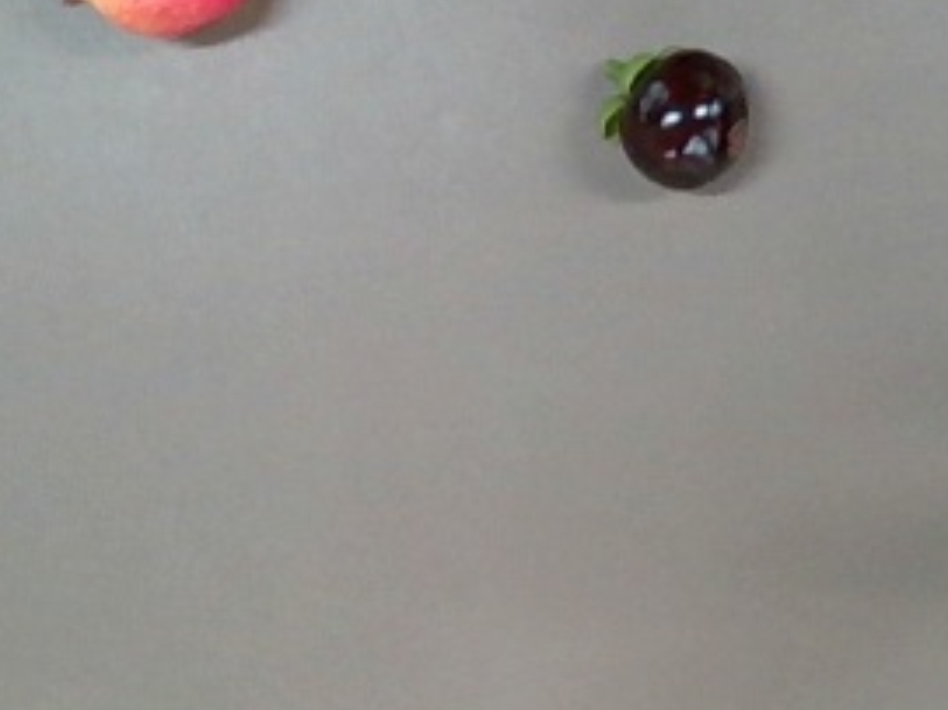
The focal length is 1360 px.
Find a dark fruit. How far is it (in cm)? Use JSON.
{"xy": [680, 103], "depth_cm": 58.4}
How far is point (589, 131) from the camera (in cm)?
63.8
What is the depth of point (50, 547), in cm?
67.4
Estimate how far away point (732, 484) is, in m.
0.661
